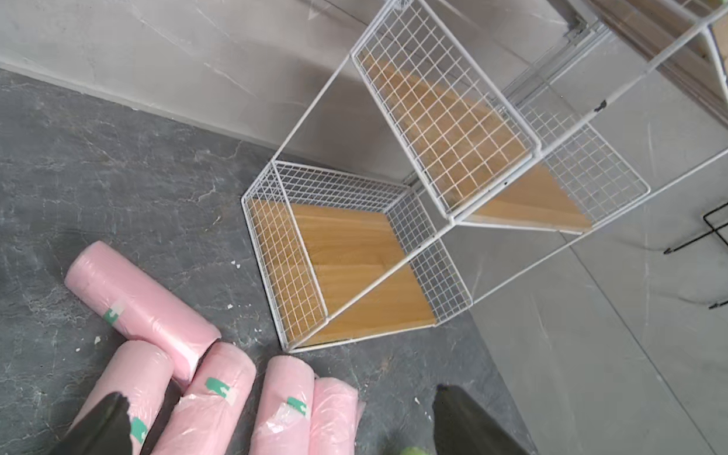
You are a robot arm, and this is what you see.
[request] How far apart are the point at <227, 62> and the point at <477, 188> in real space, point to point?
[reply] ~37.5 centimetres
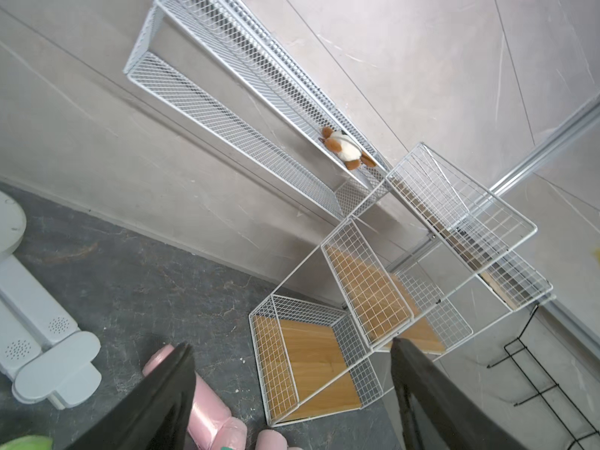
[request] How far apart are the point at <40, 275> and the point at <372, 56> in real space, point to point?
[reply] ~60.9 centimetres
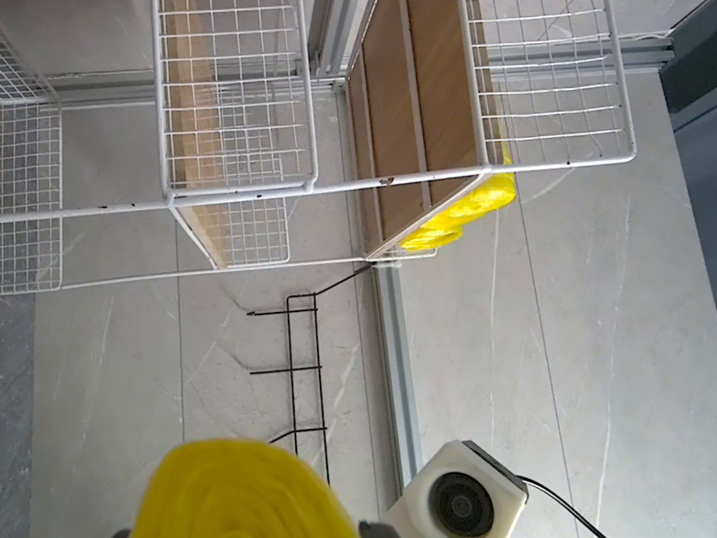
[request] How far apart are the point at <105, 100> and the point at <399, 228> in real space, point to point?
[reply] ~53.8 centimetres
